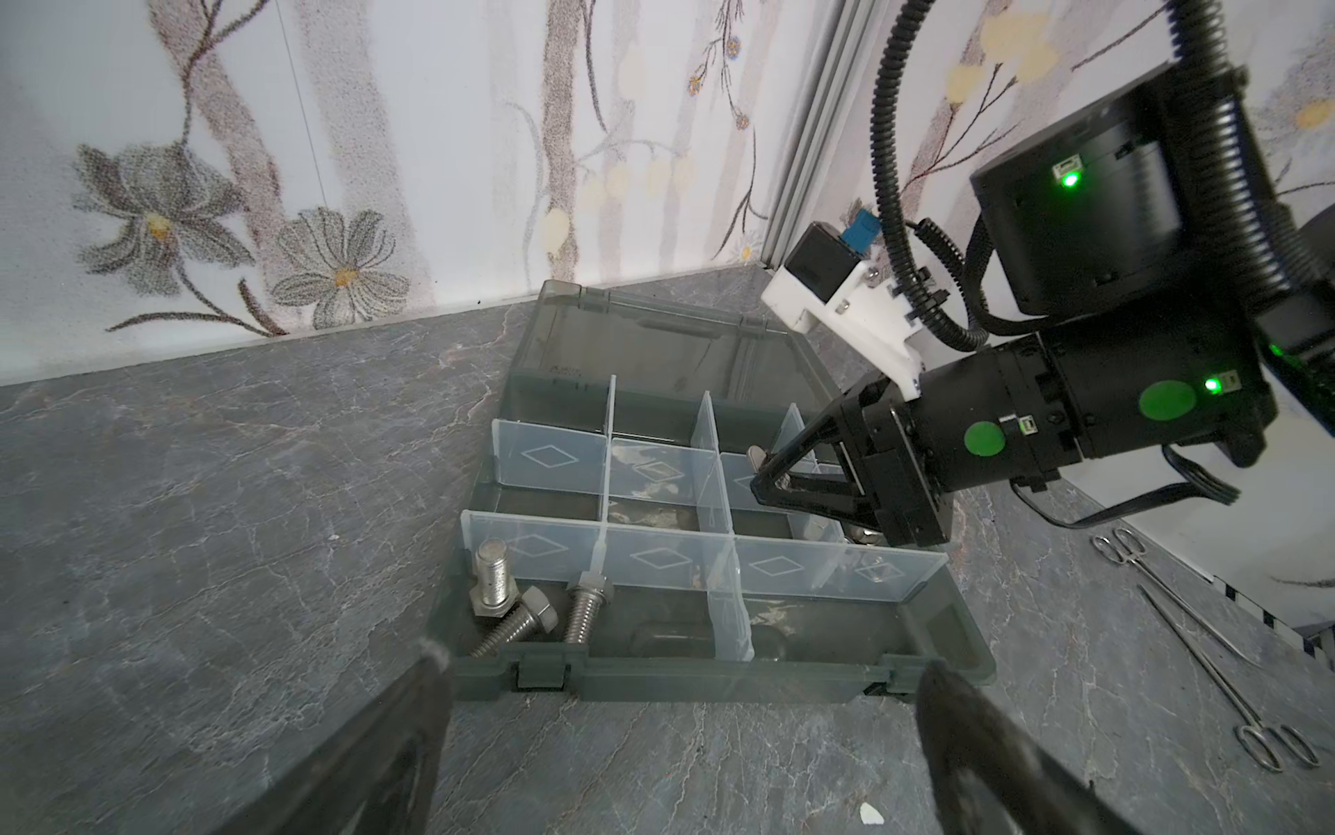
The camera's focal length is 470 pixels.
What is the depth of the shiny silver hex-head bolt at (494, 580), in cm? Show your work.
True size ≈ 3.9 cm
Endpoints: (494, 538), (494, 617)
Apparent size = 617 - 538 = 79 px
Distance from the camera = focal length × true size / apparent size = 470 × 3.9 / 79 = 23.2 cm
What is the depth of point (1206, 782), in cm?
28.7
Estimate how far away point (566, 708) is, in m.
0.232
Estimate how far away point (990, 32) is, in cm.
51.0
